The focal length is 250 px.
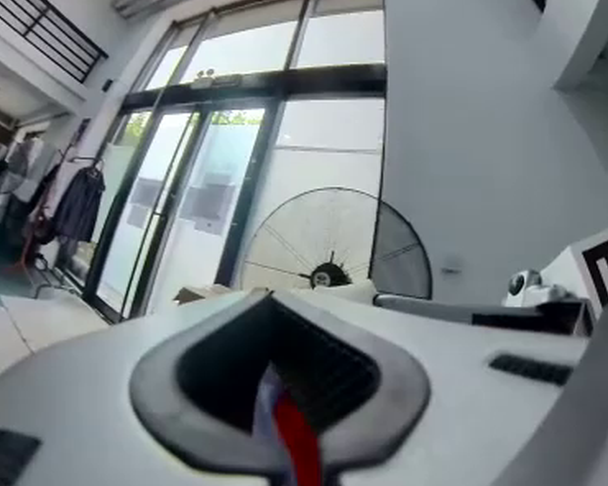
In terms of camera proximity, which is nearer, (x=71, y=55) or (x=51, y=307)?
(x=51, y=307)

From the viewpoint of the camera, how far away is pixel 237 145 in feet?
6.504

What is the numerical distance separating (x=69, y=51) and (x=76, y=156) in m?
2.082

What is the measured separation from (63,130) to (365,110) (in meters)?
4.375

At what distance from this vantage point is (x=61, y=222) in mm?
1620

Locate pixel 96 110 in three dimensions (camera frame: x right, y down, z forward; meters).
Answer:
(-2.806, -1.626, 2.302)

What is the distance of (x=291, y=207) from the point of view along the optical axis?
3.710ft

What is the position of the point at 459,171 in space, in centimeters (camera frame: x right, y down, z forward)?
(83.7, -33.2, 120.6)

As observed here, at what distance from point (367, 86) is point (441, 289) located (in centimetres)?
153.8

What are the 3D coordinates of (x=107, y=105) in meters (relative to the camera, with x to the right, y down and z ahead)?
(-2.652, -1.710, 2.349)

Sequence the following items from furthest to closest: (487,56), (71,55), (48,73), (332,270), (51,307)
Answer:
(71,55) > (48,73) > (51,307) > (487,56) > (332,270)

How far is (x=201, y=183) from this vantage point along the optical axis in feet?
6.637

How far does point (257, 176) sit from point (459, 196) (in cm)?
137.0

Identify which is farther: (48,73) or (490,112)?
(48,73)

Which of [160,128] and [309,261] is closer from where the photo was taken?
[309,261]

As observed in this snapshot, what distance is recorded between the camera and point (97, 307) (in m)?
2.050

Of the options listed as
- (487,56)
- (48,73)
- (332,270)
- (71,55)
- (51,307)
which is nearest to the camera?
(332,270)

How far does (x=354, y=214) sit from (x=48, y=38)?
15.549ft

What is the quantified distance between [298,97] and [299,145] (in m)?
0.492

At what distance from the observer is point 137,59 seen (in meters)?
2.455

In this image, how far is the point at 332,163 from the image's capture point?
1751mm

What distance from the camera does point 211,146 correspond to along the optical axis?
206.9 centimetres

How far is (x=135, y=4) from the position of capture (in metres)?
2.335
